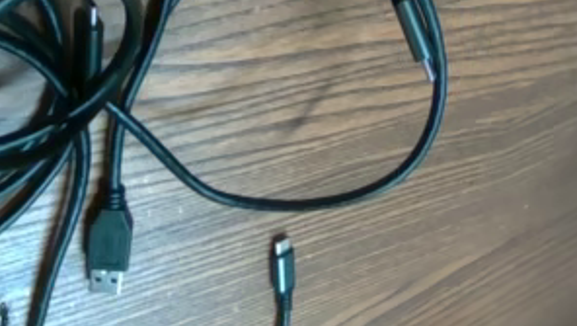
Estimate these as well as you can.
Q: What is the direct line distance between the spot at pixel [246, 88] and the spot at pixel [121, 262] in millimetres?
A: 84 millimetres.
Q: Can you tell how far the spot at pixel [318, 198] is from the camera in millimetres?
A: 301 millimetres.
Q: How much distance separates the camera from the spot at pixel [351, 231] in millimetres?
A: 324 millimetres.
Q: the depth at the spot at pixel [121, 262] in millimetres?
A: 255 millimetres.
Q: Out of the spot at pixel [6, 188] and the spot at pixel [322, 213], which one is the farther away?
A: The spot at pixel [322, 213].
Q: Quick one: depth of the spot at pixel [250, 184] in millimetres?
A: 277 millimetres.
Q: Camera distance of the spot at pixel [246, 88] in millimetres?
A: 252 millimetres.
